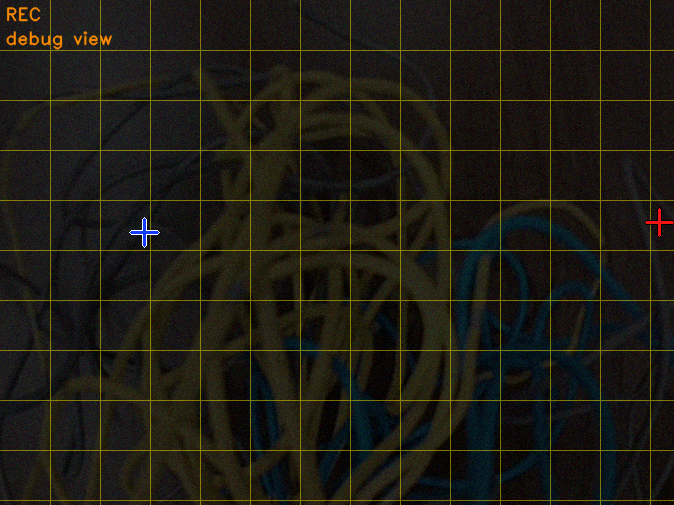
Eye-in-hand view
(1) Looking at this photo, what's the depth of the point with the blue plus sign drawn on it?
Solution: Roughly 0.121 meters from the viewpoint.
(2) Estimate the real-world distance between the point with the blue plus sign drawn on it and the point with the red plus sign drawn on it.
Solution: The distance is about 0.134 meters.
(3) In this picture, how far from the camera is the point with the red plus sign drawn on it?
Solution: The depth is 0.127 meters.
